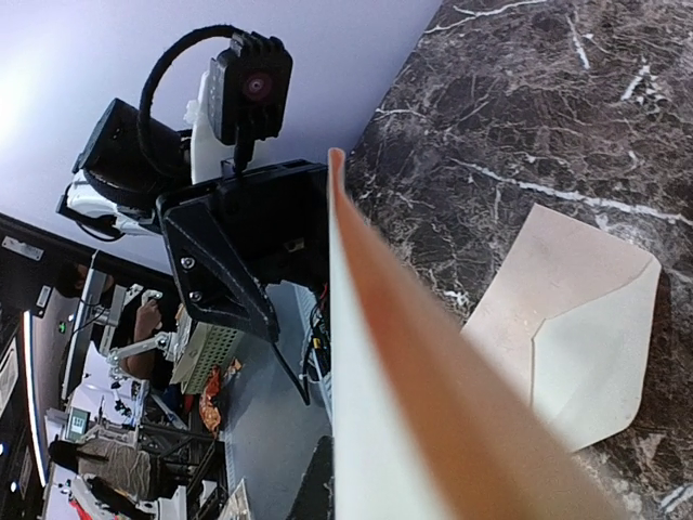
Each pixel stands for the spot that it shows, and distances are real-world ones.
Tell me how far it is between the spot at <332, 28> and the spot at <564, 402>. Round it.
61 cm
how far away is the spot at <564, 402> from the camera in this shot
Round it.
19 cm
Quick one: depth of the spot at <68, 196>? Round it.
41 cm
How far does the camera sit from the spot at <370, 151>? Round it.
55 cm
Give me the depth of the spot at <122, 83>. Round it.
50 cm
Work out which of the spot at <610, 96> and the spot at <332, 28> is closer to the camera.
the spot at <610, 96>
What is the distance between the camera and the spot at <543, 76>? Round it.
28 cm
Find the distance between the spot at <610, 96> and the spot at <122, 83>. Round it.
66 cm
